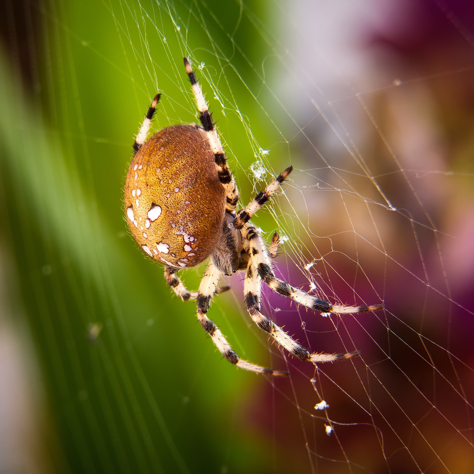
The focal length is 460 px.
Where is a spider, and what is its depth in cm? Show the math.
Location: (210, 226)
Edges: (143, 122), (309, 361)
Span in the image = sqrt((309 - 143)^2 + (361 - 122)^2) = 291 px
Physical span ≈ 2.8 cm
Depth = focal length * physical span / span in the image = 460 * 2.8 / 291 = 4.4 cm
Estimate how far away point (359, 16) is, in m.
0.039
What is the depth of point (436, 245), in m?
0.036
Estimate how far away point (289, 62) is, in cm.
4.2
